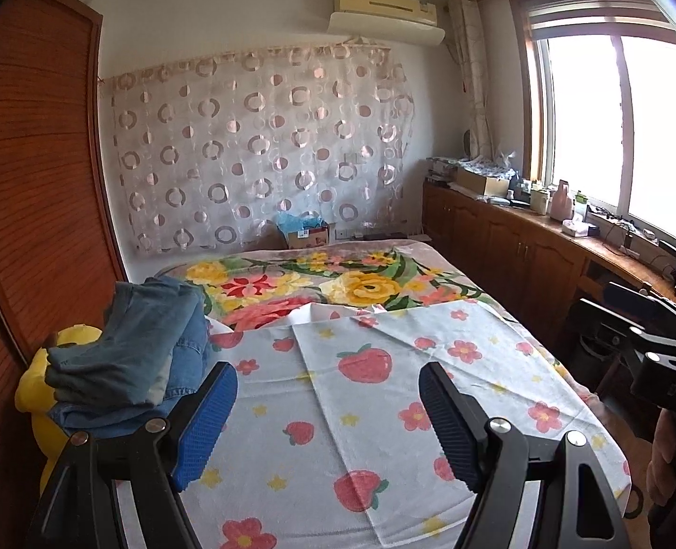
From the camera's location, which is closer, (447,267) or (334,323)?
(334,323)

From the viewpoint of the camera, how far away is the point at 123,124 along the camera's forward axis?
140.5 cm

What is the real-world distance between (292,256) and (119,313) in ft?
3.582

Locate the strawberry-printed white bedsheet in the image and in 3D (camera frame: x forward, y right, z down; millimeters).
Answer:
(335,426), at (289, -2, 164)

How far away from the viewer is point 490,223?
157.3 cm

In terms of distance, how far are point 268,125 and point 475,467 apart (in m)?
2.032

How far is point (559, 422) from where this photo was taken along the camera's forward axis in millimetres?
251

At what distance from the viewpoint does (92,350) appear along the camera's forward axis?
223mm

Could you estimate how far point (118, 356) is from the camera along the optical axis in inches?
8.59

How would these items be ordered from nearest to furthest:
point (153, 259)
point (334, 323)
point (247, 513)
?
point (247, 513), point (334, 323), point (153, 259)

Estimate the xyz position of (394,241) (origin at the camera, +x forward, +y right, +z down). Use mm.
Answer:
(1584, 308, -180)

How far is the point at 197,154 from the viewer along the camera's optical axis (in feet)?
5.473

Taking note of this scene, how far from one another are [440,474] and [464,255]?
6.024 feet

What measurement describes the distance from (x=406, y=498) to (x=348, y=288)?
92.6cm

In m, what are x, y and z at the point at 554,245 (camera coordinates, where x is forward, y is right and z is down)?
(1.138, 1.053, -0.161)

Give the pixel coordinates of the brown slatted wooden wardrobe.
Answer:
[37, 166]

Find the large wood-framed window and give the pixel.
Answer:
(628,119)

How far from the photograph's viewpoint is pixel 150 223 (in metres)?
1.752

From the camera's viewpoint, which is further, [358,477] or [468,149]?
[468,149]

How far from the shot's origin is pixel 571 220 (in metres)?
1.119
